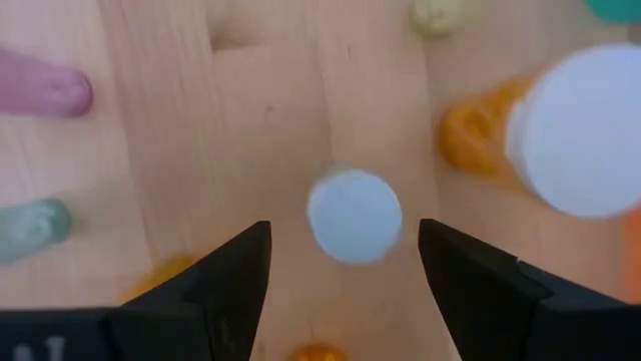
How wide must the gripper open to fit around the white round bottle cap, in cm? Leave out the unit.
2.6
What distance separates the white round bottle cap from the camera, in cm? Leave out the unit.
8.7
